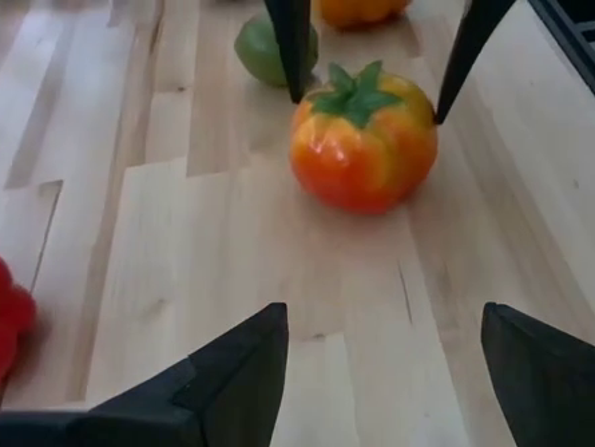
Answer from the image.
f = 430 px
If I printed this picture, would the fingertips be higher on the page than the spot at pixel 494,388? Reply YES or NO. YES
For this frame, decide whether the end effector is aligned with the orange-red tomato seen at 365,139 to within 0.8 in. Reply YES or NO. NO
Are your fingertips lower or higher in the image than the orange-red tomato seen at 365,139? lower
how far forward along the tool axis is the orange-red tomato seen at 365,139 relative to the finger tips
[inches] 4.5 in
